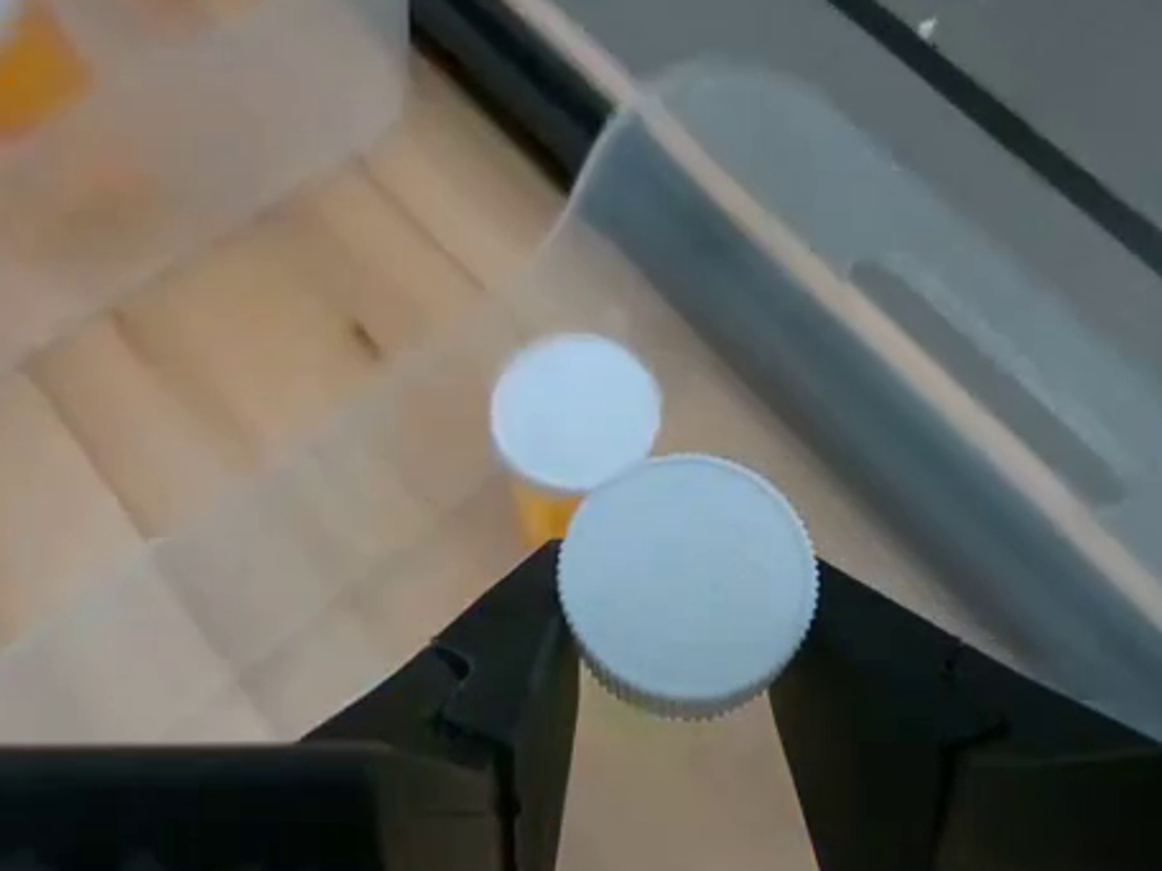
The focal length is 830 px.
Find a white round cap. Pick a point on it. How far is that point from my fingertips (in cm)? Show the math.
Where the fingertips would meet: at (685, 572), depth ≈ 10.9 cm
White round cap: at (574, 390), depth ≈ 12.5 cm
Forward = object depth − fingertip depth = 12.5 − 10.9 = 1.6 cm
Right of the fingertips ≈ -1.5 cm
Down from the fingertips ≈ -2.5 cm
Total distance = √(forward² + right² + down²) = √(1.6² + (-1.5)² + (-2.5)²) = 3.3 cm
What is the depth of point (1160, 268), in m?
1.216
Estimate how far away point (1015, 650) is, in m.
0.179
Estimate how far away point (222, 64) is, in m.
0.167
